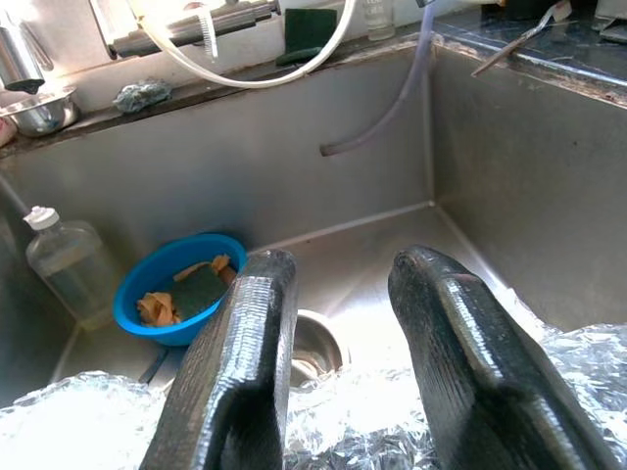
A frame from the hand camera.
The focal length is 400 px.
d(the point at (459, 210), the blue bowl @ (177, 288)) (inches): 14.2
the blue bowl @ (177, 288) camera depth (inches): 19.3
which farther the point at (51, 186) vs the point at (311, 450): point at (51, 186)
the point at (459, 210) vs the point at (452, 41) farther: point at (459, 210)
sensor-to-point at (336, 249) distance (inches): 20.2
the point at (83, 321) distance from lens (inches): 18.9
the point at (203, 83) camera distance (inches): 17.5
